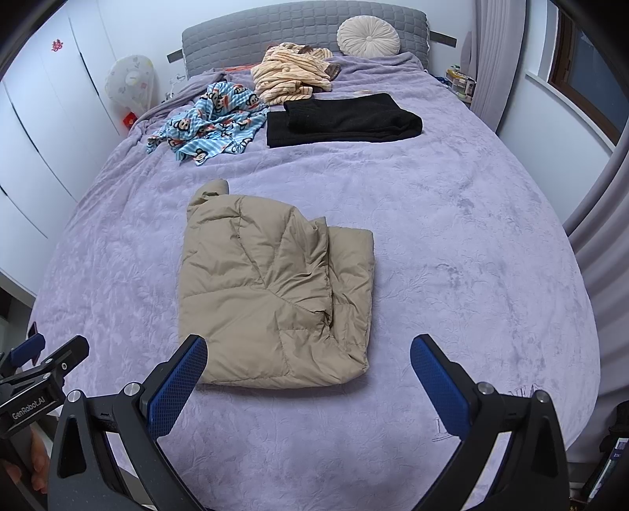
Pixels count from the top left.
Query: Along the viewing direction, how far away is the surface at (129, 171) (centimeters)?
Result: 69.0
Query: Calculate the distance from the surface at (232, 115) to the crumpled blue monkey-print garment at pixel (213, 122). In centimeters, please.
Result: 8.1
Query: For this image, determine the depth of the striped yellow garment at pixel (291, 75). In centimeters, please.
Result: 75.9
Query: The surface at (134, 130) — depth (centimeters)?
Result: 83.7
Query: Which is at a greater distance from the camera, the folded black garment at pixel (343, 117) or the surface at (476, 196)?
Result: folded black garment at pixel (343, 117)
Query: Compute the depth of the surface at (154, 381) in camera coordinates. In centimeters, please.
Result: 7.1
